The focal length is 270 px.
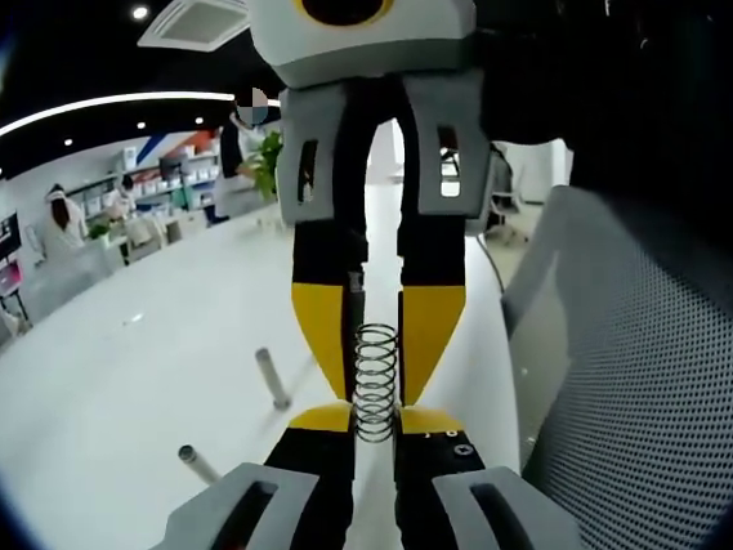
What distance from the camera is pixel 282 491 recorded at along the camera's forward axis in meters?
0.046

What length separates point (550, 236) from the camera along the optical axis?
242 mm

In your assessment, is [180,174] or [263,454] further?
[180,174]

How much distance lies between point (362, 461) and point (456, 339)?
0.159 meters

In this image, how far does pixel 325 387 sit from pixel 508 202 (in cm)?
368.7

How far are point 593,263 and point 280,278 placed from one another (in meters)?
0.454

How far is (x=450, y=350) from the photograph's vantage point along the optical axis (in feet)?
0.817

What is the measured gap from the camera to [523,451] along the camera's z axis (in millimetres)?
148

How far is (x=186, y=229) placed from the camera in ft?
8.657

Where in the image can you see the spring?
(378, 383)

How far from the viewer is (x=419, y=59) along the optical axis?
0.253ft

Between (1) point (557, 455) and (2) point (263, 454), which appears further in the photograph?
(2) point (263, 454)

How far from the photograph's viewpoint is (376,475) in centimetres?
14.1

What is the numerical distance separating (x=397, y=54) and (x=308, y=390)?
241 mm

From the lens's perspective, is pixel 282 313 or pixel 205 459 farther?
pixel 282 313

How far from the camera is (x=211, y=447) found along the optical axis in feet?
0.522

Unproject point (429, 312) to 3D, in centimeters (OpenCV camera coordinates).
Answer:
(2.0, 1.2, 8.5)

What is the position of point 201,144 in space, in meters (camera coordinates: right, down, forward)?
(-3.029, -2.344, 3.907)
